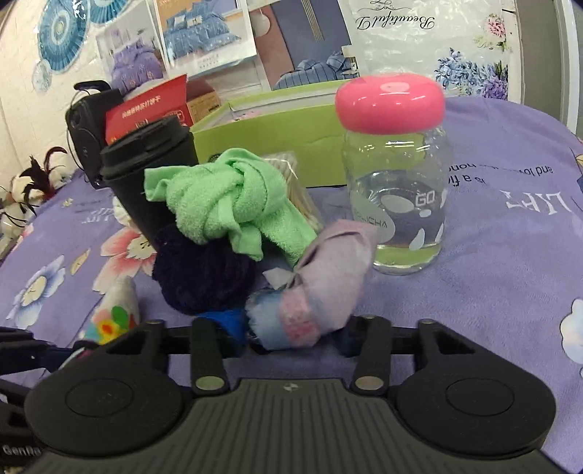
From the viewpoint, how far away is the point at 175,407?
1.79 inches

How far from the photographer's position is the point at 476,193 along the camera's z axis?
215mm

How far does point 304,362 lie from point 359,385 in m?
0.089

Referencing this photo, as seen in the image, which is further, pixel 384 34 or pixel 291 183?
pixel 384 34

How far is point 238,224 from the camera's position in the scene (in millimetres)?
156

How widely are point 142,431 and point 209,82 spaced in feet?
1.906

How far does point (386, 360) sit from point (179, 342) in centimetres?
6.8

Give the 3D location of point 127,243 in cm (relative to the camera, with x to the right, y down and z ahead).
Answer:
(-19.6, 0.7, 28.3)

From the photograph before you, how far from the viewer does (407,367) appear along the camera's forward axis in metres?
0.108

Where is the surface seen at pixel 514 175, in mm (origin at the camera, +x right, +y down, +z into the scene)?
(251, -69, 223)

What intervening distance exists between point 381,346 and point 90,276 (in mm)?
306

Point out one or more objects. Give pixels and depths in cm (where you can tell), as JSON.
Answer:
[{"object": "knotted green towel", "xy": [230, 204], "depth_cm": 15.3}, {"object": "lime green box", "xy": [277, 146]}, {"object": "pink lid", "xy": [390, 108], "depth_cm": 11.5}]

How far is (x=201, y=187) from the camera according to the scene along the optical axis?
0.153m

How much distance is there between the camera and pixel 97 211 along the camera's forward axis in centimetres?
40.2

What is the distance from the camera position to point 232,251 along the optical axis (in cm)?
16.5

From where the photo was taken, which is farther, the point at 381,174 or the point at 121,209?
the point at 121,209

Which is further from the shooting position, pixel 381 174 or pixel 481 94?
pixel 481 94

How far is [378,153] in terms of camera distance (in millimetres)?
136
